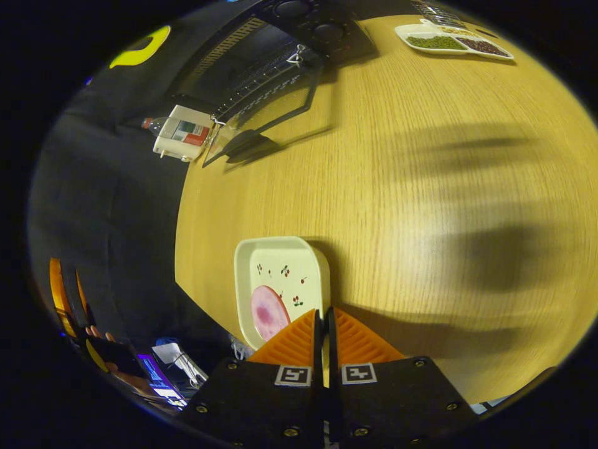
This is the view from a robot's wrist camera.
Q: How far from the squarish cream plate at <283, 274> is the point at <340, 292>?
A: About 0.061 m.
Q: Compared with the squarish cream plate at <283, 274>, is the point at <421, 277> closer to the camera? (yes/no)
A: Yes.
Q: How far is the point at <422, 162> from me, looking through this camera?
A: About 0.123 m.
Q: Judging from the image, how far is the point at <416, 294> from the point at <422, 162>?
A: About 0.111 m.
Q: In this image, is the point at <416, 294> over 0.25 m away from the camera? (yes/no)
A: No.
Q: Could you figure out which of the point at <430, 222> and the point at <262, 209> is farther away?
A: The point at <262, 209>.
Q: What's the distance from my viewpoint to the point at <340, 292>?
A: About 0.157 m.
